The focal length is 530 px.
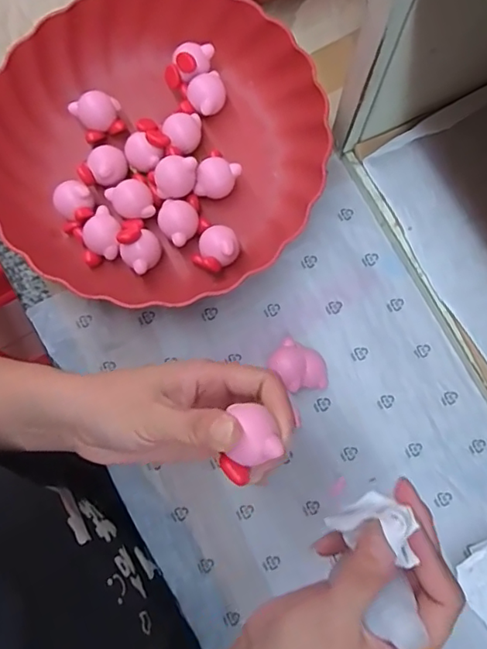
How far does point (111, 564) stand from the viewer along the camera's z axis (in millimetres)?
314

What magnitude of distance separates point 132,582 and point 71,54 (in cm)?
38.4

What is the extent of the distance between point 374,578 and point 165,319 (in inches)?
8.96

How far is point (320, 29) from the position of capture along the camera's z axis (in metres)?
0.437

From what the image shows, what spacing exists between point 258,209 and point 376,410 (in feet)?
0.565

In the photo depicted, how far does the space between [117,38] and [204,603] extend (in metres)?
0.426

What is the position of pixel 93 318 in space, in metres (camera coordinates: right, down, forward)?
(-0.110, -0.005, 0.386)

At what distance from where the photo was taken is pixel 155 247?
0.379 metres

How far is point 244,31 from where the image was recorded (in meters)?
0.400

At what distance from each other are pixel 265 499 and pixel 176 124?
279 mm

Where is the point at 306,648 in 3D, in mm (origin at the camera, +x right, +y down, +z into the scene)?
(28, 142, 229)

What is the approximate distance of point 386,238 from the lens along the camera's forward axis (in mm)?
396

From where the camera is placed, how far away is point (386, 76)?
316 mm

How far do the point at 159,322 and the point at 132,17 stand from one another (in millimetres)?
236

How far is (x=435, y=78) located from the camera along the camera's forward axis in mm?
346

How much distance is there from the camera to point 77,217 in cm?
38.1

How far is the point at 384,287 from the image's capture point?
1.288 ft

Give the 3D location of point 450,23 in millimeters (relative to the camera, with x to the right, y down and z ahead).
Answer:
(112, -164, 285)
